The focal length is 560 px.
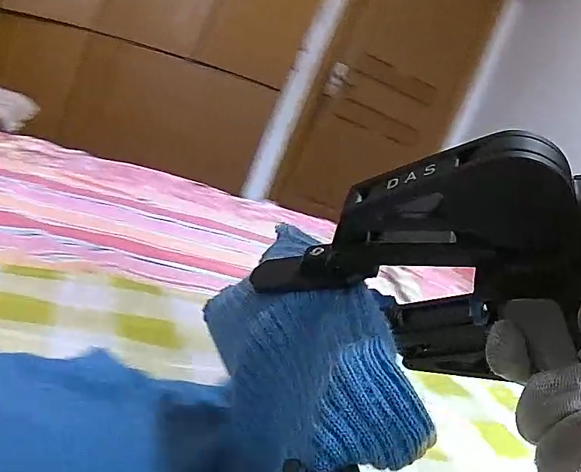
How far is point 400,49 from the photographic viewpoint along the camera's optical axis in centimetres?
300.8

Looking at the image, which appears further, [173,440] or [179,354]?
[179,354]

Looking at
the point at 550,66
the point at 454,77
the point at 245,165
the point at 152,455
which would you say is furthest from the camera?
the point at 454,77

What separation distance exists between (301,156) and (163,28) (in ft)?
3.785

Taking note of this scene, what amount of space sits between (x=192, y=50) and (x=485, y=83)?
6.166 feet

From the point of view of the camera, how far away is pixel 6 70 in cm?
195.8

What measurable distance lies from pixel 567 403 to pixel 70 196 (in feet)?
2.630

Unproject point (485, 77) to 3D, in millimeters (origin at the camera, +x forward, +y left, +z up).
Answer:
(3226, -1165, 1016)

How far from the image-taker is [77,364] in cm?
36.9

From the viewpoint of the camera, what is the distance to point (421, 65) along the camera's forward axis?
10.099 ft

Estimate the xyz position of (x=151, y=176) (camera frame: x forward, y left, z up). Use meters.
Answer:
(1.184, 0.297, 0.135)

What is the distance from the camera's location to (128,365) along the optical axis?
1.354ft

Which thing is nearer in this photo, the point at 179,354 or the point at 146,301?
the point at 179,354

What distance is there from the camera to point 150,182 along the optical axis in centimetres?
114.0

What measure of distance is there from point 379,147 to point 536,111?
35.62 inches

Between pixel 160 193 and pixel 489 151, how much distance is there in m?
0.913

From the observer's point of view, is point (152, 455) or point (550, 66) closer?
point (152, 455)

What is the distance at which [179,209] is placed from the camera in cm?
95.9

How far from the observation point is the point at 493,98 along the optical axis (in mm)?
3113

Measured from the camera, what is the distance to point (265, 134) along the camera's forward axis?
7.948 feet

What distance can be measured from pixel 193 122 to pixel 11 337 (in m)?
1.987

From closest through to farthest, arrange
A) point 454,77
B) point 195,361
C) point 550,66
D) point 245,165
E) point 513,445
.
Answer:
point 195,361
point 513,445
point 245,165
point 550,66
point 454,77

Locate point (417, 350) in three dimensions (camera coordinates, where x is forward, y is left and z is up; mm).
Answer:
(271, -63, -56)
